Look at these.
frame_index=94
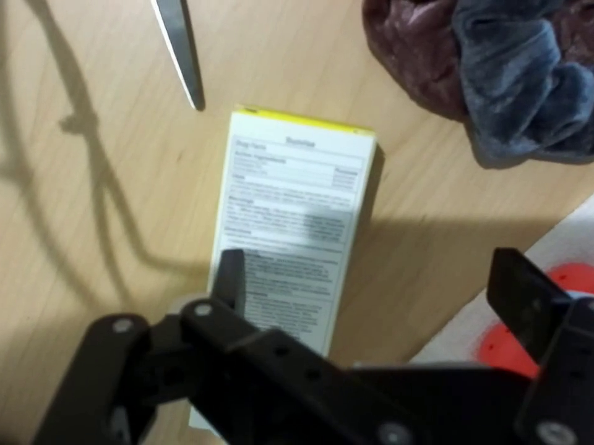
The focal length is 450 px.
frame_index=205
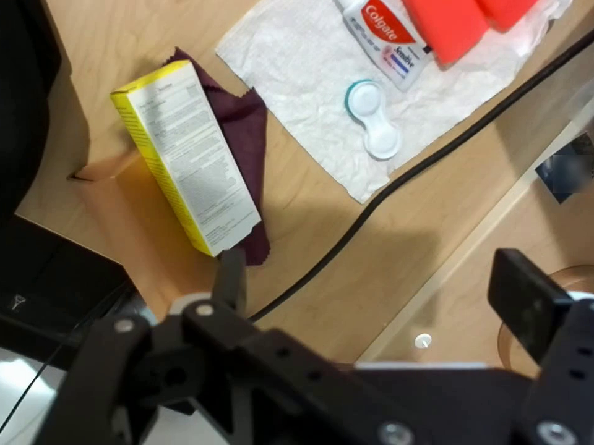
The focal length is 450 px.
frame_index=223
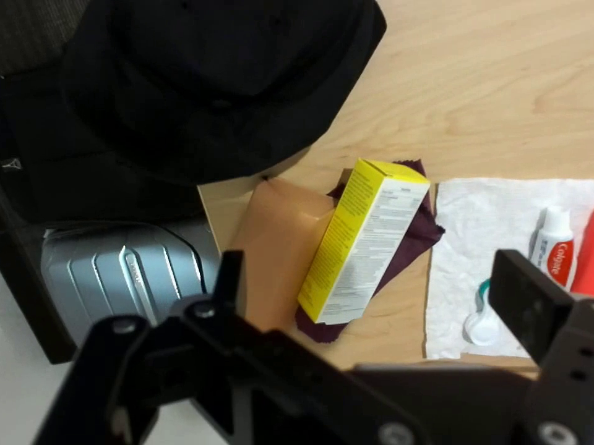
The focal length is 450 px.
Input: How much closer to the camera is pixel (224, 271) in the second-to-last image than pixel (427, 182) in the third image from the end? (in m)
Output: 0.059 meters
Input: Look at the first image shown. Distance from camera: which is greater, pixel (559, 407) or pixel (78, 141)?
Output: Pixel (78, 141)
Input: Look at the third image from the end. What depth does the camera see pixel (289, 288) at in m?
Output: 0.188 meters
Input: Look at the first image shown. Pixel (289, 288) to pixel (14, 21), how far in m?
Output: 0.151 meters
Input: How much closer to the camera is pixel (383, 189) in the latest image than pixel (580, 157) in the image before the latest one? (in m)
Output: 0.100 meters
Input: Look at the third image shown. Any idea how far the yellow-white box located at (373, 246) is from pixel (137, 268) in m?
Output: 0.781 meters
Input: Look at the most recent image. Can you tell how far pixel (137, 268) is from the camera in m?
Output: 1.001 meters
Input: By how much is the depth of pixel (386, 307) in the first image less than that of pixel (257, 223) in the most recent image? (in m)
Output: 0.140 meters
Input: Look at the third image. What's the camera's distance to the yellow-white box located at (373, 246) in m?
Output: 0.343 meters
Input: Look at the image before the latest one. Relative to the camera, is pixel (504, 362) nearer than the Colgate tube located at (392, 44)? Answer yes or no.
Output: No
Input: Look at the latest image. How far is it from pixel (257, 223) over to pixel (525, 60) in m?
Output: 0.233 meters
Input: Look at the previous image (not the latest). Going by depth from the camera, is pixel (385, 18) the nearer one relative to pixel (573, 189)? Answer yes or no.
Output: Yes
